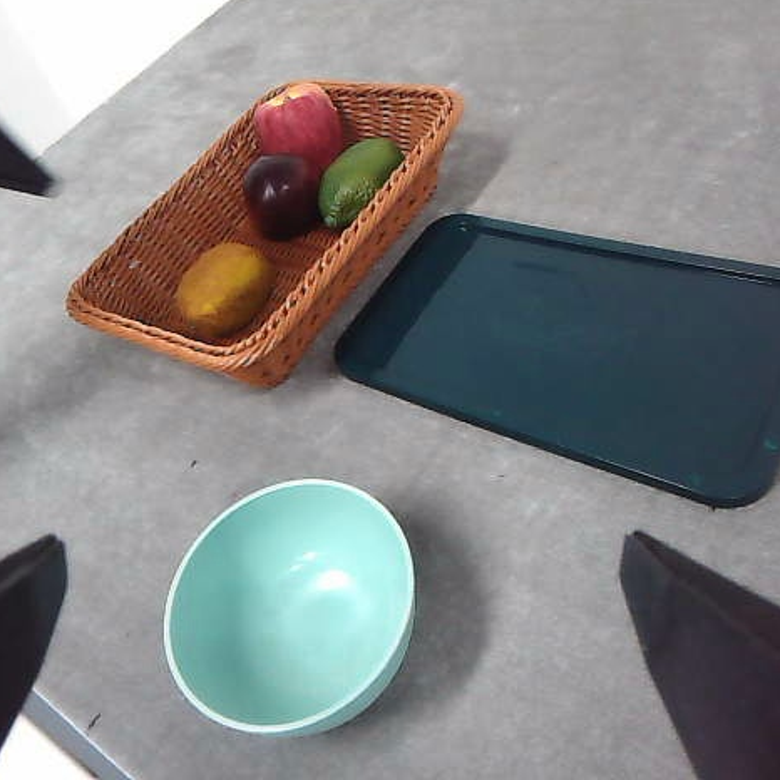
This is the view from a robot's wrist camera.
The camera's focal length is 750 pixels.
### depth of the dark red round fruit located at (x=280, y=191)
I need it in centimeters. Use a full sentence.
Seen from the camera, the dark red round fruit located at (x=280, y=191) lies at a depth of 55.2cm.

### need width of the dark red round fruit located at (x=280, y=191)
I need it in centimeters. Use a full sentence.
The dark red round fruit located at (x=280, y=191) measures 5.4cm across.

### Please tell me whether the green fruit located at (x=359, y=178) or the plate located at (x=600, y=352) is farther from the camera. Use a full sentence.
Depth comparison of the green fruit located at (x=359, y=178) and the plate located at (x=600, y=352): the farther is the green fruit.

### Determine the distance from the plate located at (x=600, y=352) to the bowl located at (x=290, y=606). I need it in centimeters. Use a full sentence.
Measured point to point, the plate located at (x=600, y=352) and the bowl located at (x=290, y=606) are 22.9cm apart.

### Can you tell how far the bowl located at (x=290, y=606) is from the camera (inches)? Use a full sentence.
The estimated depth of the bowl located at (x=290, y=606) from the camera is 15.3in.

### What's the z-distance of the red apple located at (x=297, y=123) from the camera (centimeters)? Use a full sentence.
Along the camera's viewing axis, the red apple located at (x=297, y=123) is 58.2cm out.

